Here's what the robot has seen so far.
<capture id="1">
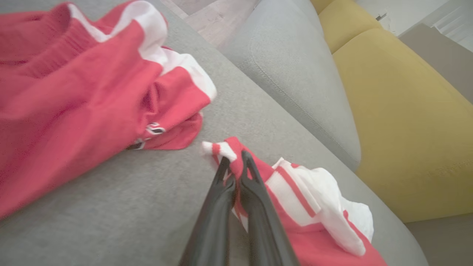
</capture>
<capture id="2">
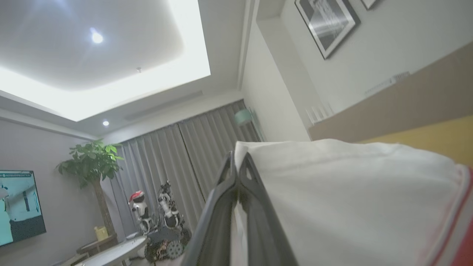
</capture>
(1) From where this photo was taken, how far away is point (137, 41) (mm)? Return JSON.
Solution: {"value_mm": 2031}
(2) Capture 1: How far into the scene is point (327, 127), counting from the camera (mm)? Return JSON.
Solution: {"value_mm": 521}
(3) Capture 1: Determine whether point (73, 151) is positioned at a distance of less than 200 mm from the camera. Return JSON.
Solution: {"value": true}
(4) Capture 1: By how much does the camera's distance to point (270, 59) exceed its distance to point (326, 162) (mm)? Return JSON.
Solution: {"value_mm": 139}
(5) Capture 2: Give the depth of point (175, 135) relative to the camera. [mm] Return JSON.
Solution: {"value_mm": 3552}
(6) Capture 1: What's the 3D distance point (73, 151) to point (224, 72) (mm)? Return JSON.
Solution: {"value_mm": 205}
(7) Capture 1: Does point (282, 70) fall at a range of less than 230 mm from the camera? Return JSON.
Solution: {"value": false}
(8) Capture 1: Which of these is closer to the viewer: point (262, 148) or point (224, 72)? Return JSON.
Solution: {"value": "point (262, 148)"}
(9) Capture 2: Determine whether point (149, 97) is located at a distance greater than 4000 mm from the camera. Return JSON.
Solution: {"value": false}
